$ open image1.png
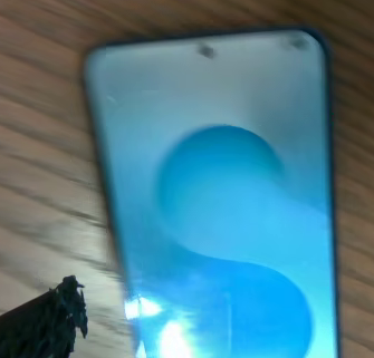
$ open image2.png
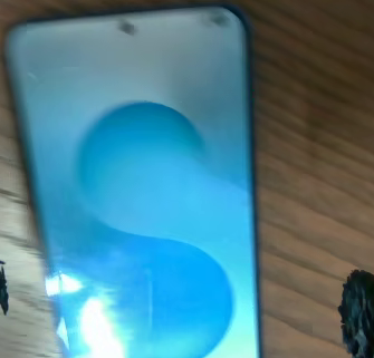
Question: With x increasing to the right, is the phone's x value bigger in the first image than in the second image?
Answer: Yes.

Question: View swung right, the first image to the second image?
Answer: Yes.

